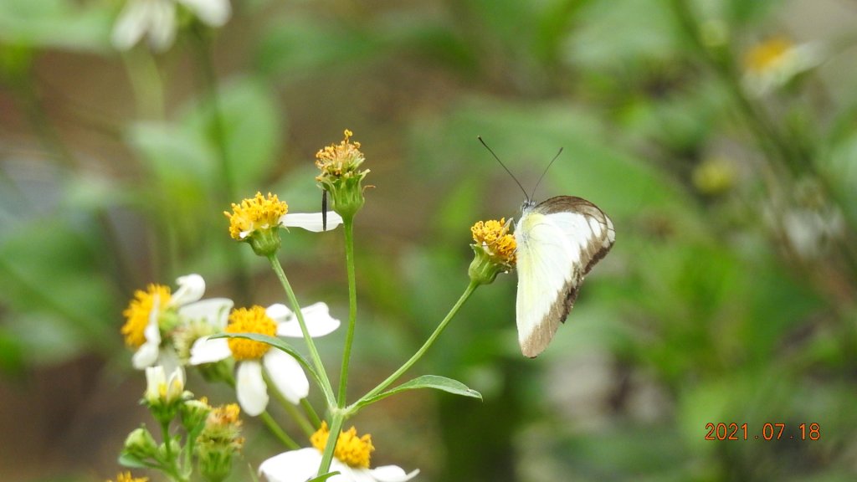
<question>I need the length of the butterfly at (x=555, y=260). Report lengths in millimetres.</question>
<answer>~42 mm.</answer>
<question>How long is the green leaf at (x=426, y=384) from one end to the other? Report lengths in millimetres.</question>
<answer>~21 mm.</answer>
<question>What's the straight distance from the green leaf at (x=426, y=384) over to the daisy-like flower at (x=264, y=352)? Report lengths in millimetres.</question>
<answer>~50 mm.</answer>
